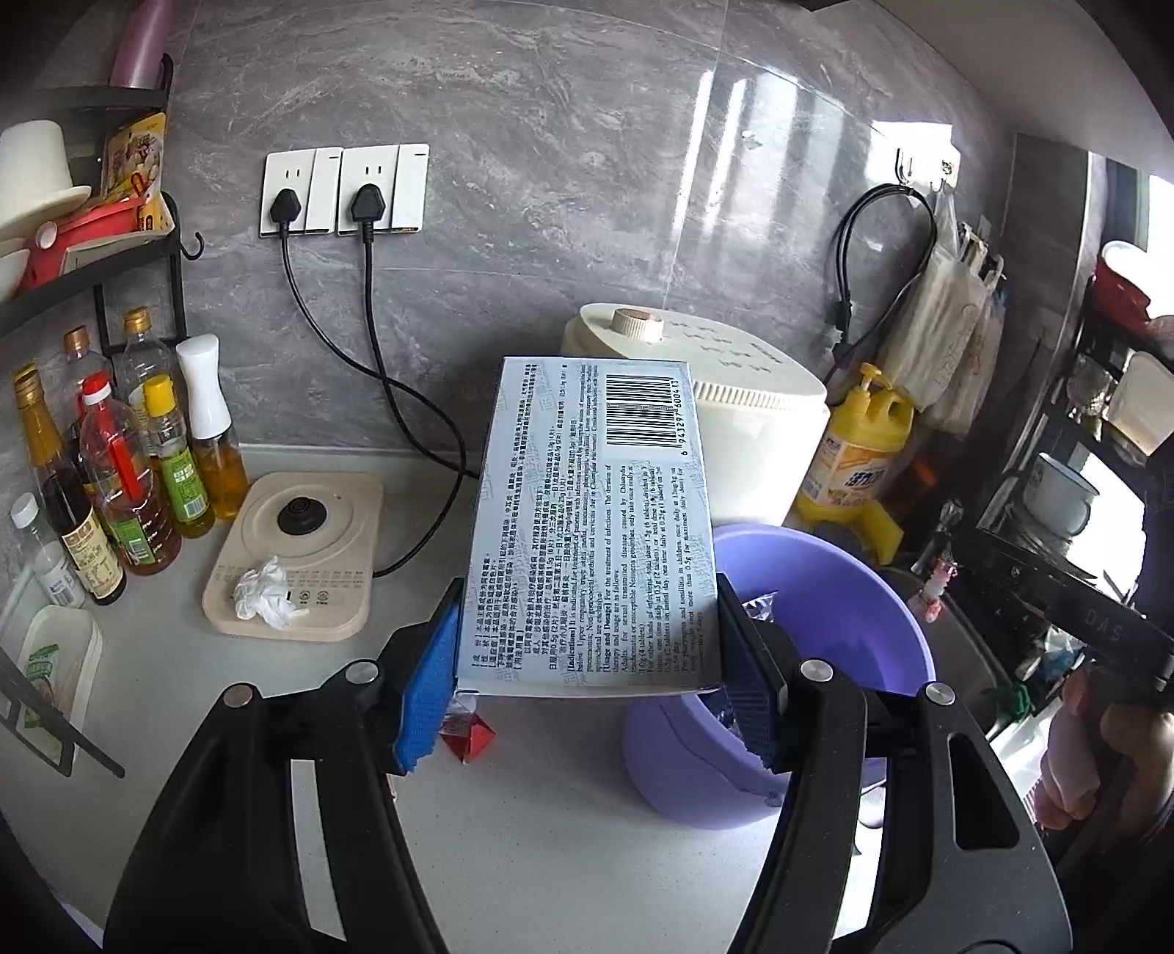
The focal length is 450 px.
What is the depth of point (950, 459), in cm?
55.0
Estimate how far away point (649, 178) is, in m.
0.376
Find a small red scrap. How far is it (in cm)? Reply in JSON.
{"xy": [469, 734], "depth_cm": 26.5}
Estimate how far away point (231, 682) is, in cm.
25.9
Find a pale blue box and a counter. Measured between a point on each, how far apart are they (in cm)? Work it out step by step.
Pale blue box: at (587, 529), depth ≈ 10.5 cm
Counter: at (551, 843), depth ≈ 22.8 cm
Difference across the image ≈ 24.1 cm
Depth difference = 22.8 − 10.5 = 12.3 cm
Distance = √(difference across the image² + depth difference²) = √(24.1² + 12.3²) = 27.1 cm
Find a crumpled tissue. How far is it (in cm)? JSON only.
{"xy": [268, 595], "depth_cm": 29.2}
